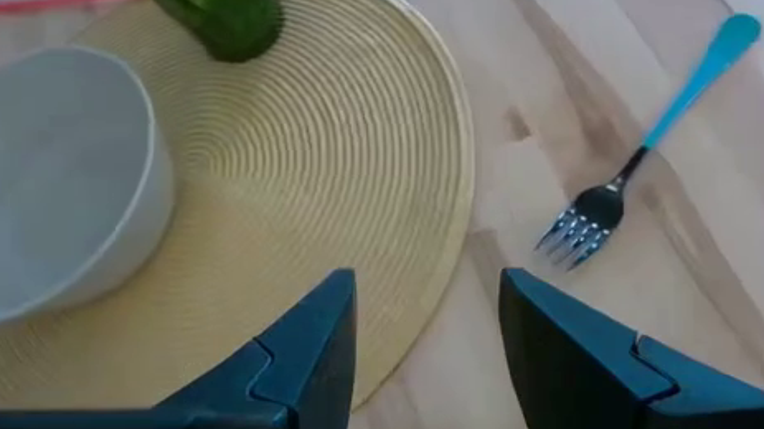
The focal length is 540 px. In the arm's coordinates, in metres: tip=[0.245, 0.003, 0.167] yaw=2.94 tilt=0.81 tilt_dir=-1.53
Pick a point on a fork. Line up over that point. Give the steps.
Fork: pixel (655, 136)
Spot straight below the gripper: (499, 384)
Gap right in the image ≈ 0.098 m
Gap up in the image ≈ 0.132 m
Image right, in the arm's axes = (cos(yaw), sin(yaw)) = (cos(2.94), sin(2.94)) = (-0.980, 0.200)
Image up, in the arm's axes = (-sin(yaw), cos(yaw)) = (-0.200, -0.980)
Move = gap right × image right + gap up × image up = 0.098 × (-0.980, 0.200) + 0.132 × (-0.200, -0.980) = (-0.122, -0.110) m
Target = tip + move = (0.245, 0.003) + (-0.122, -0.110) = (0.123, -0.107) m
Distance to move = √((-0.122)² + (-0.110)²) = 0.164 m
Already lined up (within 0.02 m)? 0.164 ≥ 0.02, so no
